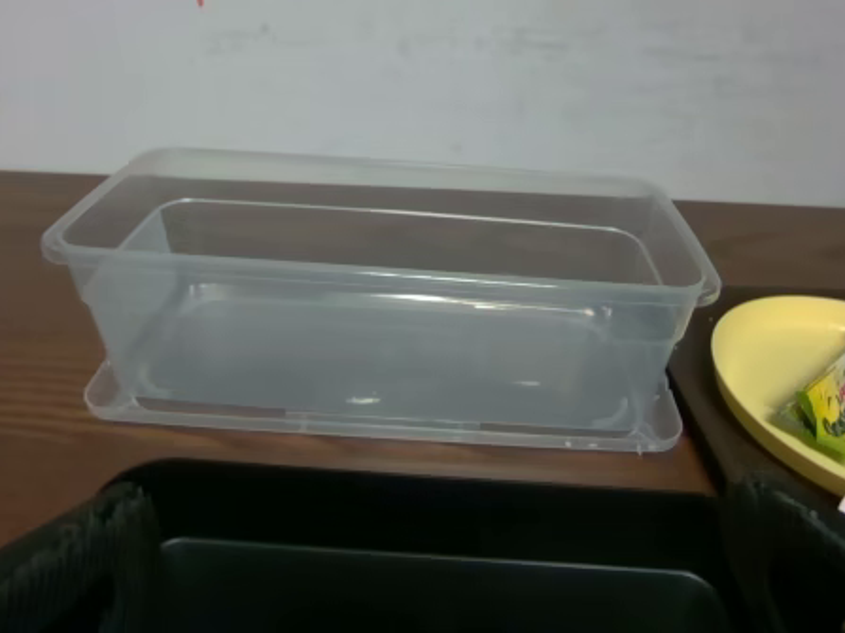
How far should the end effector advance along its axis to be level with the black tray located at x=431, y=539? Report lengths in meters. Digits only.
0.121
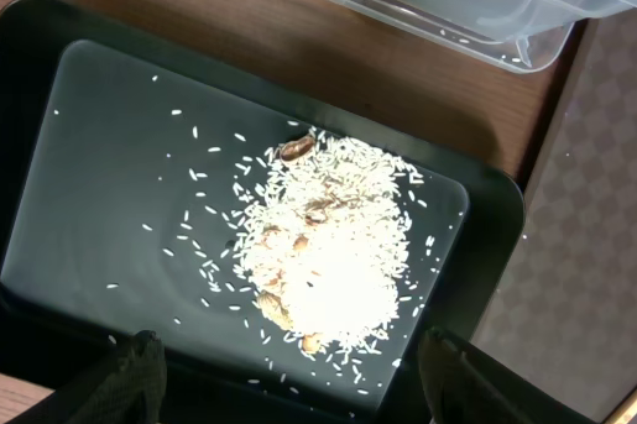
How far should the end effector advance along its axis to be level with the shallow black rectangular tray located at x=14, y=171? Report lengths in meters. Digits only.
0.135
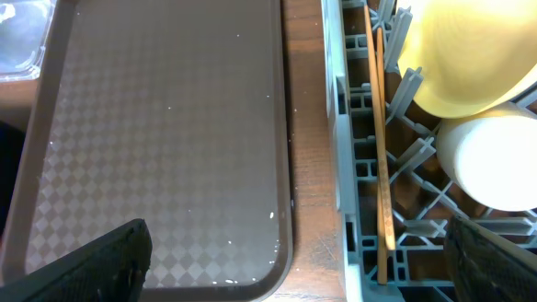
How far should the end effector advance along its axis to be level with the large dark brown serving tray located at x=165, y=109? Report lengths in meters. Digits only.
0.245
